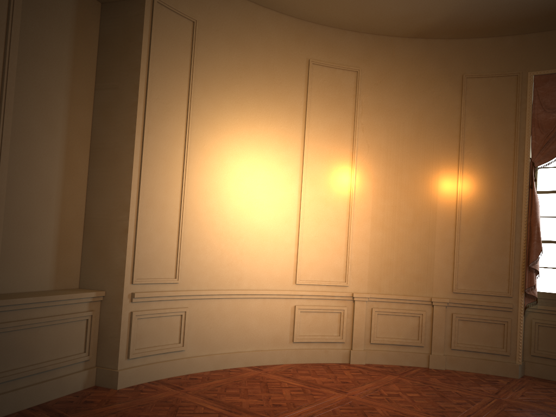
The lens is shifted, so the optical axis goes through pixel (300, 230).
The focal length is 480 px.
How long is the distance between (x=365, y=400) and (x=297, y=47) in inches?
165

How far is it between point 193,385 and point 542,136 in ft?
16.2

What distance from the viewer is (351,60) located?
6.23m

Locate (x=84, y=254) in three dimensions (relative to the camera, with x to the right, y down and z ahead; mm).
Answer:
(-2102, 230, 4690)

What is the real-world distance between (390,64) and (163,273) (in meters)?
3.93

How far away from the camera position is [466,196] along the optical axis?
6150 mm

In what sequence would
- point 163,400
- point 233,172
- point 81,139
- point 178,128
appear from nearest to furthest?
point 163,400, point 81,139, point 178,128, point 233,172

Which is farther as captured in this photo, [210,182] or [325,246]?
[325,246]

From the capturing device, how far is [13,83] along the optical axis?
3316mm

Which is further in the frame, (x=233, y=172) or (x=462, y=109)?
(x=462, y=109)

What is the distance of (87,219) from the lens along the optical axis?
185 inches

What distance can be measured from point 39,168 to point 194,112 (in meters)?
1.65

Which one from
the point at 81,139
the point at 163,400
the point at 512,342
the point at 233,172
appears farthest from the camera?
the point at 512,342

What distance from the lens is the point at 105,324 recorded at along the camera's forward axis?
456 cm

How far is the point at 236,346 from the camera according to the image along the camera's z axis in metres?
5.55

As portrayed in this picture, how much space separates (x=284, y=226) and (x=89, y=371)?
2.63 metres

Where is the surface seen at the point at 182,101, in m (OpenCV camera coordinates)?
(-1.23, -1.35, 5.04)

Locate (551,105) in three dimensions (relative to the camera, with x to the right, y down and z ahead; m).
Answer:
(3.04, -1.52, 5.84)

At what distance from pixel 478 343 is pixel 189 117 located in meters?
4.37

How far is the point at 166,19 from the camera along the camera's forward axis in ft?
15.9

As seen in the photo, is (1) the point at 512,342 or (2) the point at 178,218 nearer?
(2) the point at 178,218

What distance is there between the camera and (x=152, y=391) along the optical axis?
14.6 feet

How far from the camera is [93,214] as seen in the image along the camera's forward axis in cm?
468
